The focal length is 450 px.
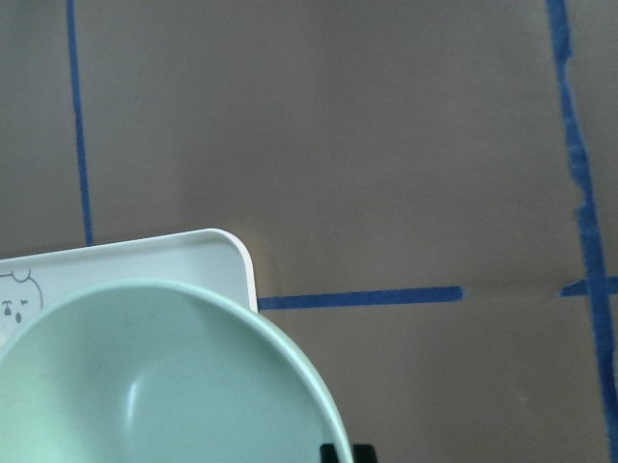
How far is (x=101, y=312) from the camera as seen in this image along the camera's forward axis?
185mm

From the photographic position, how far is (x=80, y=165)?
422 mm

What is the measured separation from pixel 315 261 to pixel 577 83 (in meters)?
0.197

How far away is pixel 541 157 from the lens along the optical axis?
0.264m

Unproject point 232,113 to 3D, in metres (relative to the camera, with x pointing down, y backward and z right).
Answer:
(-0.093, -0.353, -0.062)

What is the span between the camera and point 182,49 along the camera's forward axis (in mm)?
374

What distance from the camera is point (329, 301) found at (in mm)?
318

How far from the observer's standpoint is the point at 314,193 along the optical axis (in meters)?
0.324

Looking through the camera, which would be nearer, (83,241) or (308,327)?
(308,327)

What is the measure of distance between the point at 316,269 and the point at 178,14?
246mm

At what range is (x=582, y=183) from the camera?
0.837 ft

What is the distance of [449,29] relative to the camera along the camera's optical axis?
0.286 m

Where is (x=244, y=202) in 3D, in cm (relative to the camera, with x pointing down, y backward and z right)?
(-2.2, -34.8, -5.1)

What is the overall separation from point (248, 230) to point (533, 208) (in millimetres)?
198

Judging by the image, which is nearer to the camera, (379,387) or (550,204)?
(550,204)

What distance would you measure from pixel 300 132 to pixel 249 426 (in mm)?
212

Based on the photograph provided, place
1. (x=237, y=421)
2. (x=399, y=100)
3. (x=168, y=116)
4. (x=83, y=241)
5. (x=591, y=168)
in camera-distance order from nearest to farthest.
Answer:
1. (x=237, y=421)
2. (x=591, y=168)
3. (x=399, y=100)
4. (x=168, y=116)
5. (x=83, y=241)

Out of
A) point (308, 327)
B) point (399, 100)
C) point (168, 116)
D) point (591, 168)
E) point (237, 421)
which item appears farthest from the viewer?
point (168, 116)

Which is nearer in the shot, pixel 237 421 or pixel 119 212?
pixel 237 421

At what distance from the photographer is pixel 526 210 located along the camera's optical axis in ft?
0.875

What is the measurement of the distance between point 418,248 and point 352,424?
0.132m

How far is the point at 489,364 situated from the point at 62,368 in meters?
0.233

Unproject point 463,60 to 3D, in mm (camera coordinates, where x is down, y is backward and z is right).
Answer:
(-107, -282, 97)
